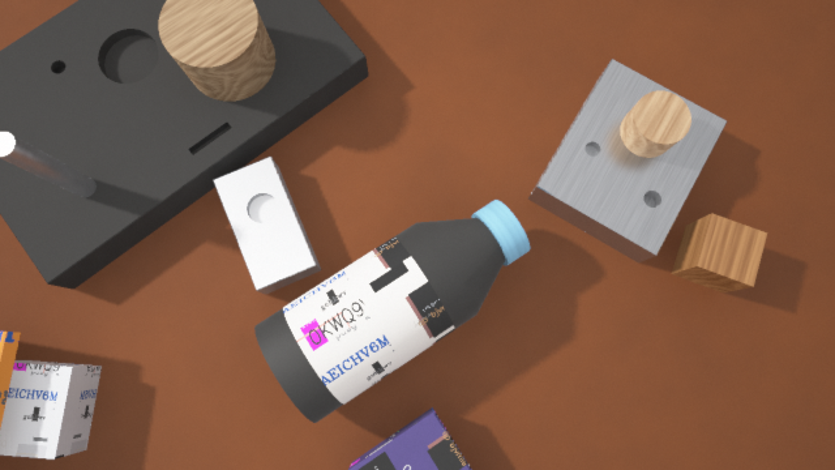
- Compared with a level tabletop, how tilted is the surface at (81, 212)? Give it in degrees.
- 0 deg
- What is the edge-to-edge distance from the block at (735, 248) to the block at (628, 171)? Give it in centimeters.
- 1.2 centimeters
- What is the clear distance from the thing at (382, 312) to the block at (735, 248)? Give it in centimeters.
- 8.1 centimeters
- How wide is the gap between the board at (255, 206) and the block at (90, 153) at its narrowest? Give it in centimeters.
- 0.4 centimeters
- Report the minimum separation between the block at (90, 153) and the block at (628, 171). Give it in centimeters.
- 11.1 centimeters
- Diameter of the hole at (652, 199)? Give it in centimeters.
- 0.9 centimeters
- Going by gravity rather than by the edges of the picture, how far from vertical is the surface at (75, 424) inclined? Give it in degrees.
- 0 deg
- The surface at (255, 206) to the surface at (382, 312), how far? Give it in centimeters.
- 9.6 centimeters
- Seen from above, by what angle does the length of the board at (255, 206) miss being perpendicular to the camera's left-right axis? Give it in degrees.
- 27 deg
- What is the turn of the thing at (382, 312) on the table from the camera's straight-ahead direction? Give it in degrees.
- 54 deg
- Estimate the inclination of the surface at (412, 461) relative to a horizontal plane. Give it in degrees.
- 0 deg
